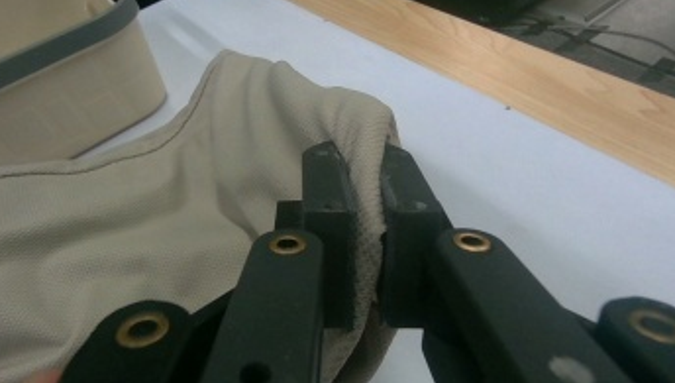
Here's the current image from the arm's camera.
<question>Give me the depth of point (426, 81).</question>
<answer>around 13.0 inches</answer>
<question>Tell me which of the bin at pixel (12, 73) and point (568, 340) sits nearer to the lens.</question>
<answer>point (568, 340)</answer>
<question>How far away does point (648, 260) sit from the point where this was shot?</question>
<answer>around 8.5 inches</answer>
